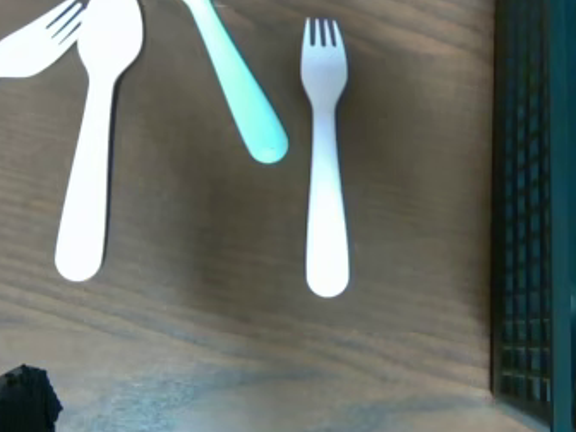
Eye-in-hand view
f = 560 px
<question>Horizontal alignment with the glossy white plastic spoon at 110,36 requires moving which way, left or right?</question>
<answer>Left.</answer>
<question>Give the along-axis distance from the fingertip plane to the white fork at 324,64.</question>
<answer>24.6cm.</answer>
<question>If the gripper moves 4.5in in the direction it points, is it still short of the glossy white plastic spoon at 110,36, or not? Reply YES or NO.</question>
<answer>YES.</answer>
